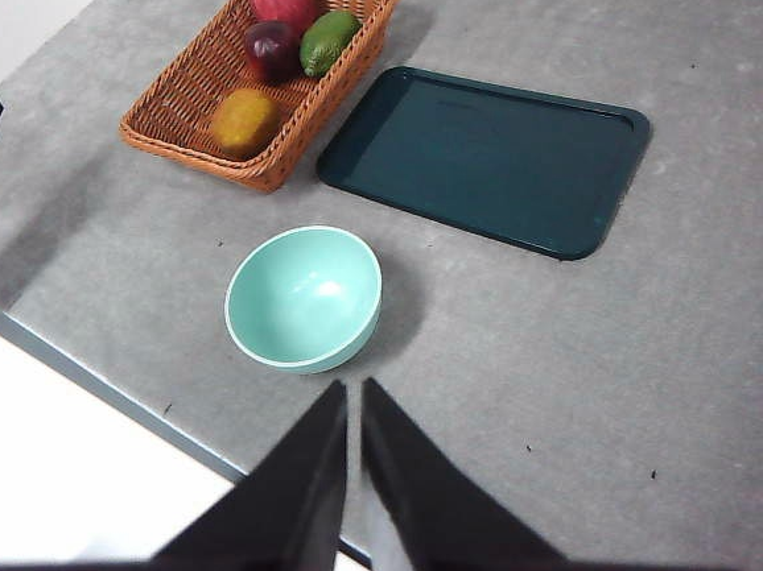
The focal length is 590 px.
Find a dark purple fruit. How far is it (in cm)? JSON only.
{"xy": [271, 45], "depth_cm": 60.4}
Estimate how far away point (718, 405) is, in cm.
38.0
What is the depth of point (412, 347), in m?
0.452
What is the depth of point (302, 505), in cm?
7.7
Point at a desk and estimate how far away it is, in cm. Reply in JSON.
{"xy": [658, 338], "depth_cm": 41.3}
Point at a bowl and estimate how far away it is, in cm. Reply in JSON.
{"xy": [302, 298], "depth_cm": 48.3}
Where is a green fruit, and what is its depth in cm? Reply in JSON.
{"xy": [329, 42], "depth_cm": 59.3}
